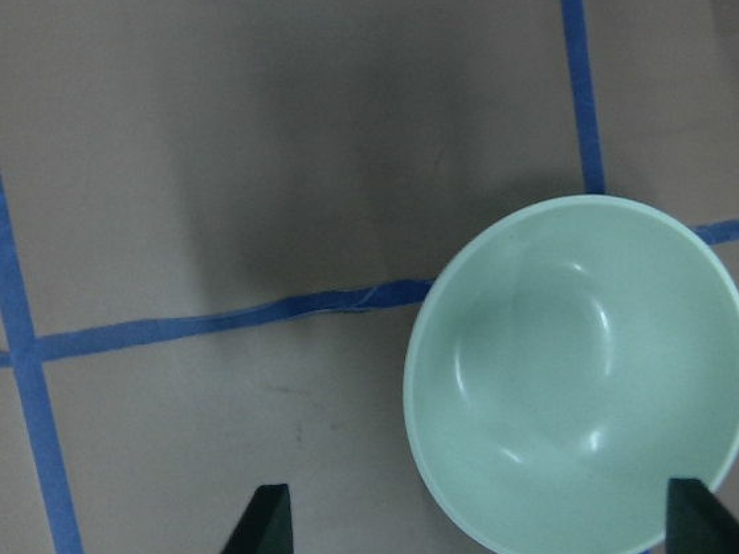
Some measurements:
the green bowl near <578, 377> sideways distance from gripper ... 2 in to the right
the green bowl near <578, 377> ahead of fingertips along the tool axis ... 4 in
